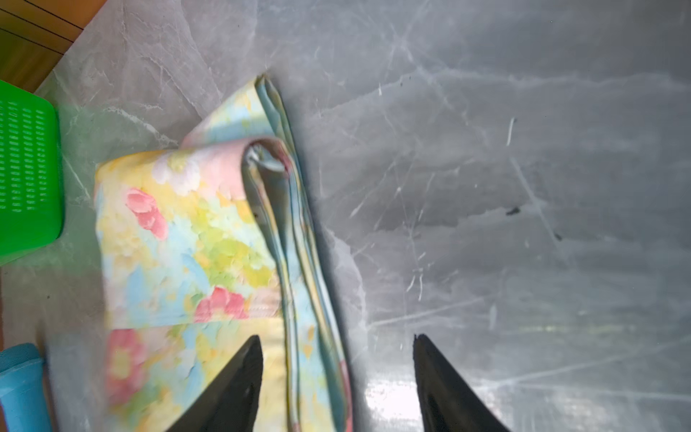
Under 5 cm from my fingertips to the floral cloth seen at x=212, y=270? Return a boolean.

False

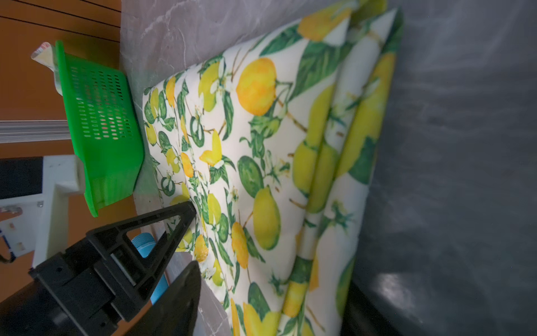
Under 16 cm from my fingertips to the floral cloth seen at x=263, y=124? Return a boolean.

True

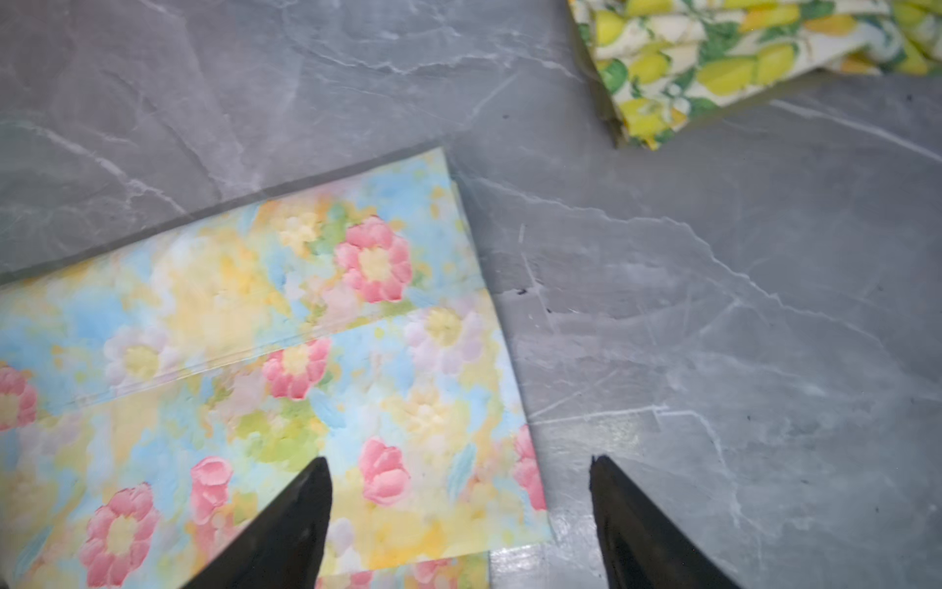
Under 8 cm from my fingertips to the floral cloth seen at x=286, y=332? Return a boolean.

False

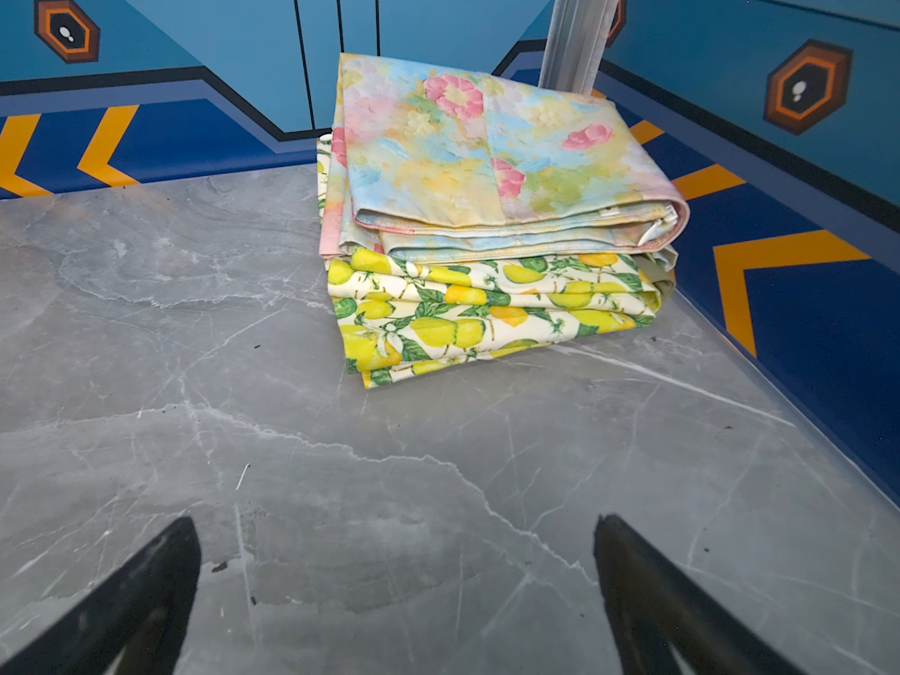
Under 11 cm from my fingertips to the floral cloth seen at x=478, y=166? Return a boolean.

False

